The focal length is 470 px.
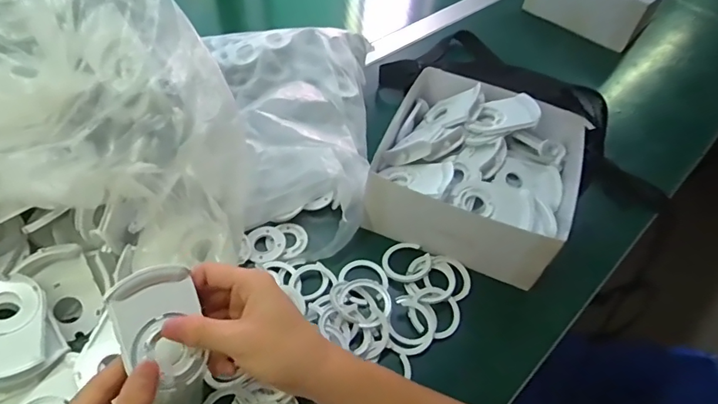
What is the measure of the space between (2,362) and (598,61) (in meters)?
0.967

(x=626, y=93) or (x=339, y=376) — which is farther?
(x=626, y=93)

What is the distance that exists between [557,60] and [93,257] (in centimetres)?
87.0

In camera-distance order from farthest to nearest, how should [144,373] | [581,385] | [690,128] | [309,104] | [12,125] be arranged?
[581,385] → [690,128] → [309,104] → [12,125] → [144,373]

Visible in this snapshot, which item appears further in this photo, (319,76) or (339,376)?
(319,76)

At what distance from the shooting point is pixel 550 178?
53.8 cm

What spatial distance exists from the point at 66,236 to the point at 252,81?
0.262 metres

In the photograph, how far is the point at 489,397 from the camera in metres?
0.453

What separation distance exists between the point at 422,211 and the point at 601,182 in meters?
0.300

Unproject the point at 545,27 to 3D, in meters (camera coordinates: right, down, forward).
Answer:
(0.363, -0.339, 0.912)

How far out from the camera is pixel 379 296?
476 millimetres

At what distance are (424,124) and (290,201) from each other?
0.211 metres

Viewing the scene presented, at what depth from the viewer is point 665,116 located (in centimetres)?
72.1

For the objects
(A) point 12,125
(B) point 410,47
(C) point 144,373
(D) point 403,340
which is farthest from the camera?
(B) point 410,47

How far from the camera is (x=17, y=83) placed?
386 millimetres

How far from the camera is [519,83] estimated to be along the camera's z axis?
29.48 inches

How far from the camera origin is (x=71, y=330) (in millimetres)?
421

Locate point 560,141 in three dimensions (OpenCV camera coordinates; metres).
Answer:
(0.245, -0.074, 0.571)

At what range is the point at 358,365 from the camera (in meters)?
0.342

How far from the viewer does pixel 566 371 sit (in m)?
1.130

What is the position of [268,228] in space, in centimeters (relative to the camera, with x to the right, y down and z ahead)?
(-9.9, 2.9, 51.3)

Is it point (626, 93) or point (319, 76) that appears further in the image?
point (626, 93)

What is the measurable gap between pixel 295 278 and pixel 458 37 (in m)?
0.556
